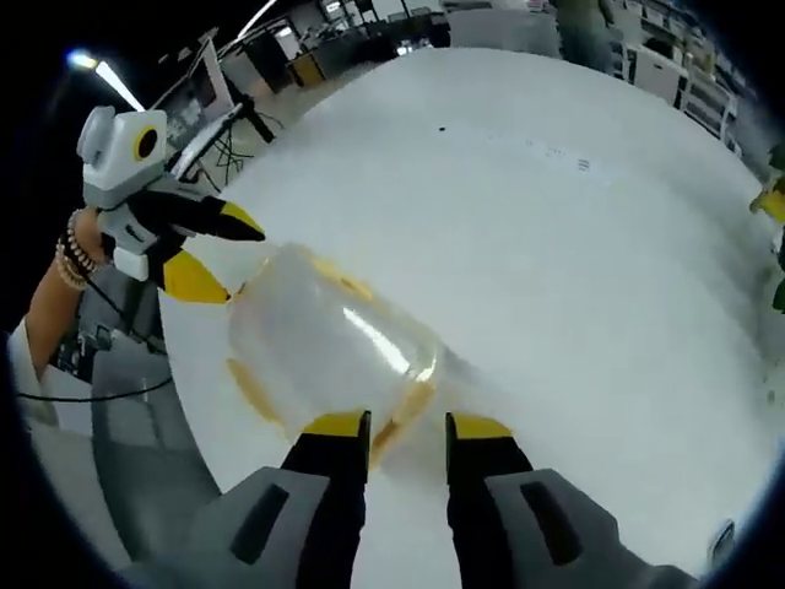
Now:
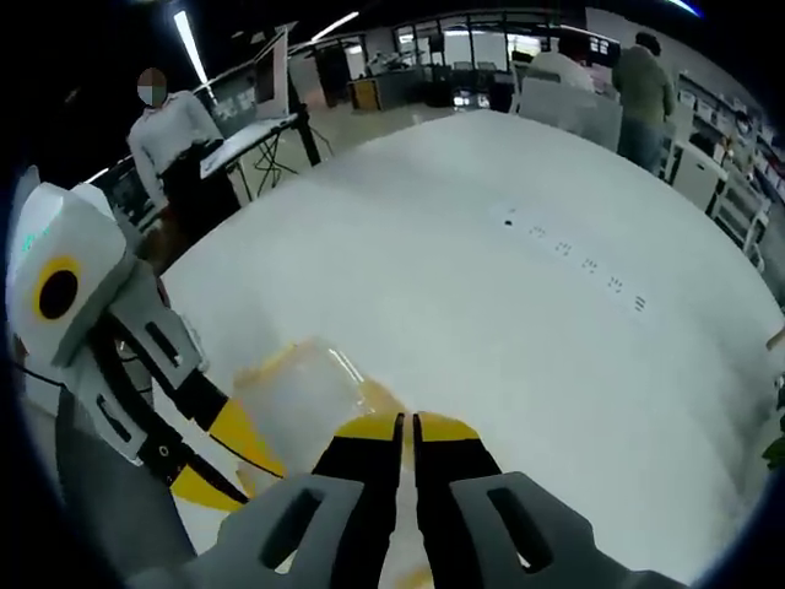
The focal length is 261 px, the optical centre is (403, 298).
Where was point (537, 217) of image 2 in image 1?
[485, 121]
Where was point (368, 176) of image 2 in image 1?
[324, 132]
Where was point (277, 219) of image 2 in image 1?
[251, 194]
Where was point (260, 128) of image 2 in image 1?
[211, 128]
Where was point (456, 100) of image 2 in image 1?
[399, 50]
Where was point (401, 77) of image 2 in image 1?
[338, 44]
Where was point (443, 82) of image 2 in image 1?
[381, 37]
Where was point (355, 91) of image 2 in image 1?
[295, 70]
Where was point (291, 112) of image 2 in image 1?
[235, 103]
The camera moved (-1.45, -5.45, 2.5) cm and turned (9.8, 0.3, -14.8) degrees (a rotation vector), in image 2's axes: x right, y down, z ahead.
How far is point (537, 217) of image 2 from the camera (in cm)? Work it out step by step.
Same point in image 1: (485, 121)
Lens distortion: too large to triangulate
Estimated depth ≈ 33.4 cm
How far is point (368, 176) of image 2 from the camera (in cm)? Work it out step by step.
Same point in image 1: (324, 132)
Lens distortion: too large to triangulate
Estimated depth ≈ 48.2 cm
